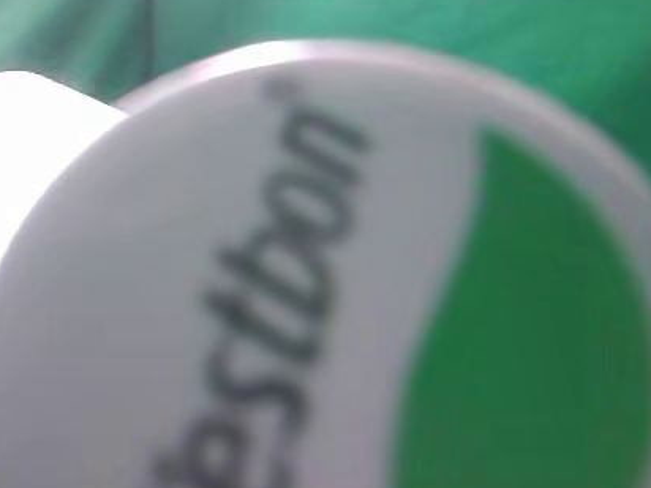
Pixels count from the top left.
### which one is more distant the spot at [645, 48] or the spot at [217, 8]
spot at [217, 8]

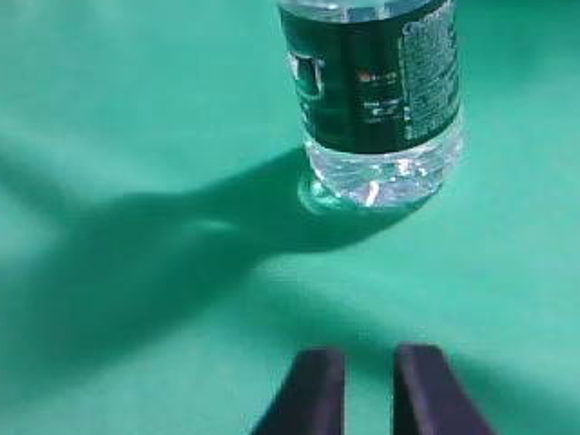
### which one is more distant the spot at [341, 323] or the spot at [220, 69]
spot at [220, 69]

